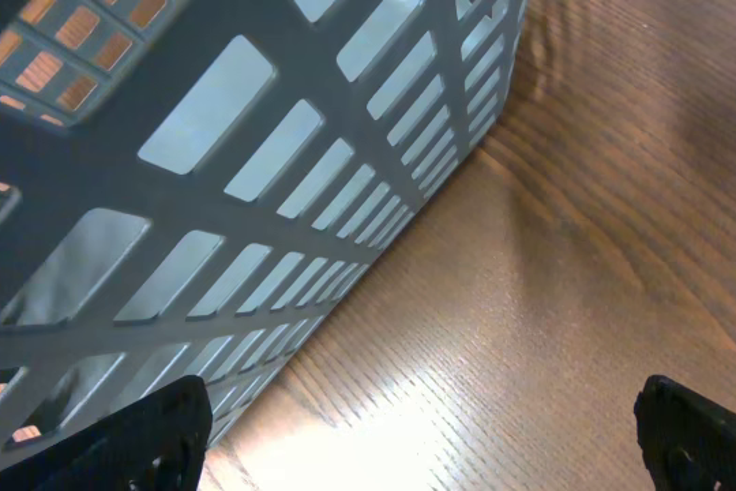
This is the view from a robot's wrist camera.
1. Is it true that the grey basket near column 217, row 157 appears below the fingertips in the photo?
No.
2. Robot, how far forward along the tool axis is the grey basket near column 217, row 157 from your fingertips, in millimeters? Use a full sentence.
The gripper's remaining advance to be level with the grey basket near column 217, row 157 is 9 mm.
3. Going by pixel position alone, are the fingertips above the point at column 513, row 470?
Yes.
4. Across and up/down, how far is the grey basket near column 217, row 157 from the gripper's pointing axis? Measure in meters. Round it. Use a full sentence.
To center the grey basket near column 217, row 157 on the tool axis, the gripper moves 0.04 m to the left and 0.05 m up.
